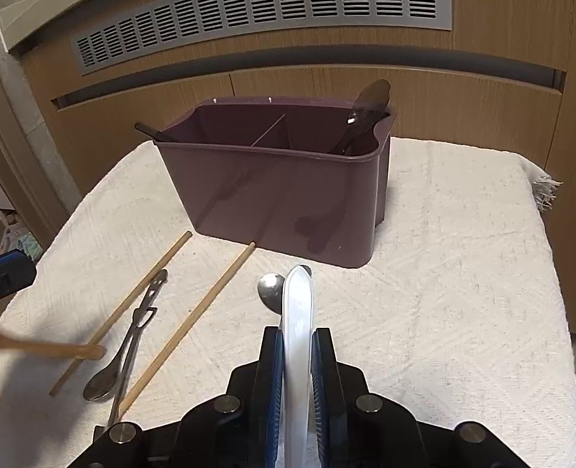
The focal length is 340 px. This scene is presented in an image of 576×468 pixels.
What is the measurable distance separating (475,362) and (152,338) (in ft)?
0.80

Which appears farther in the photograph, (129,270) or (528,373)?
(129,270)

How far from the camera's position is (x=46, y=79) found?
520 millimetres

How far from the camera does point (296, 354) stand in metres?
0.11

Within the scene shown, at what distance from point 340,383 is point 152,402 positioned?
182 mm

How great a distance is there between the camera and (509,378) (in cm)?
17.8

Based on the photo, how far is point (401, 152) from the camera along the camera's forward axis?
38.9 centimetres

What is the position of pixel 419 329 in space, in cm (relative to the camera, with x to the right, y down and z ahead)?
(9.3, 6.7, 22.1)

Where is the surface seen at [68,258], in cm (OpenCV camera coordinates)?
(-25.9, 2.6, 34.0)

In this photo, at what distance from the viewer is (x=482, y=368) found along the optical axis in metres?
0.19

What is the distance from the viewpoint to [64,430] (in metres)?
0.19

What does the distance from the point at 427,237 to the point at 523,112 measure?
0.773 feet

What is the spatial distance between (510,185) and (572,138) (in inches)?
5.75

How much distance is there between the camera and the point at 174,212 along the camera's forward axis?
365 millimetres

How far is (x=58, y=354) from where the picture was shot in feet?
0.80

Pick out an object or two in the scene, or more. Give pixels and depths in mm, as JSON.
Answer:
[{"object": "white spoon", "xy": [296, 317], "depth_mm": 125}, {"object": "wooden spoon", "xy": [44, 348], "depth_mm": 239}, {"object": "purple caddy", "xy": [287, 195], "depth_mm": 243}, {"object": "towel", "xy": [464, 289], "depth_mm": 237}]

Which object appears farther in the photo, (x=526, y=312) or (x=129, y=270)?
(x=129, y=270)
